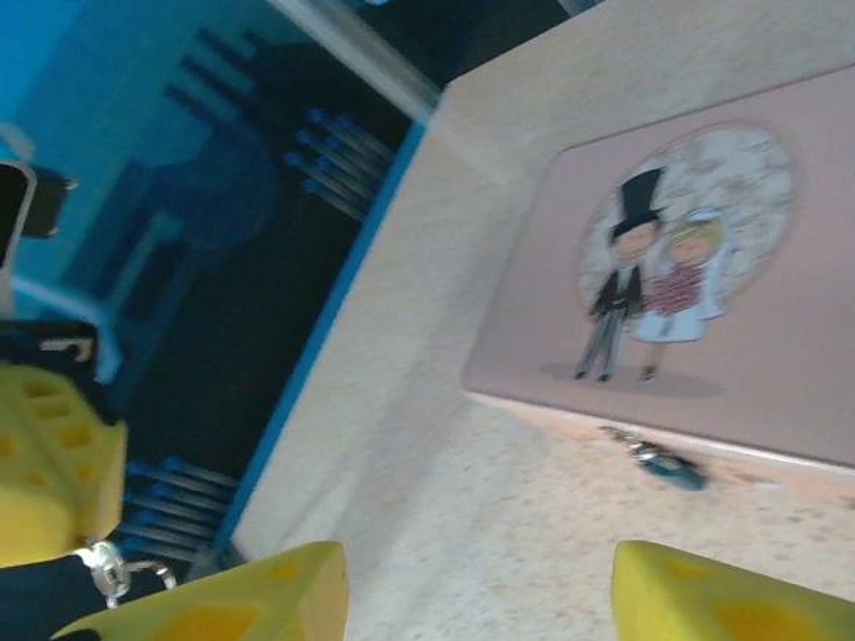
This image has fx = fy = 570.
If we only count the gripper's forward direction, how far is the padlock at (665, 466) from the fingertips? 15.4 cm
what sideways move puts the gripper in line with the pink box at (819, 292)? right: 12.8 cm
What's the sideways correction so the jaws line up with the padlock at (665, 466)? right: 9.2 cm
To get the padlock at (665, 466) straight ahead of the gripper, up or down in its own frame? down
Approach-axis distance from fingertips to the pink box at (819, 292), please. 13.2 cm
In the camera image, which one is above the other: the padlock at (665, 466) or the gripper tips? the padlock at (665, 466)
